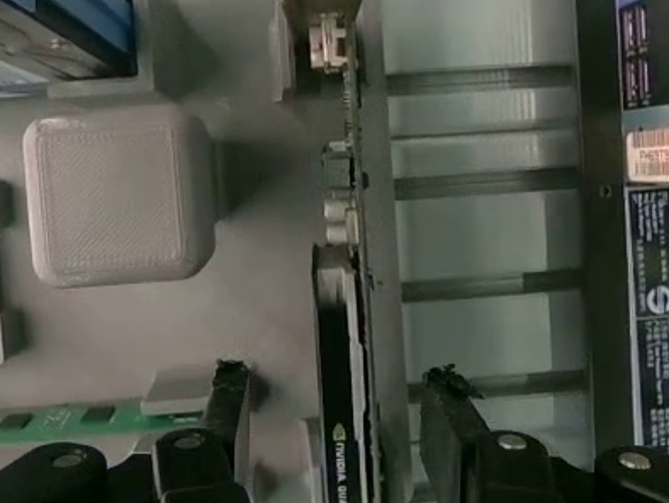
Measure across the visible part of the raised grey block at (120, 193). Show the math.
Physical span ≈ 2.8 cm
Opposite edges: (114, 110), (128, 283)
Span in the image = √((128 − 114)² + (283 − 110)²) = 174 px
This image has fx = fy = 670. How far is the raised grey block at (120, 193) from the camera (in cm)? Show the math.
Distance from the camera = focal length × physical span / span in the image = 670 × 2.8 / 174 = 10.8 cm
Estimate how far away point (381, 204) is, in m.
0.25
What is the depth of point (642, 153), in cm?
22.8
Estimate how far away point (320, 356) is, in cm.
17.6
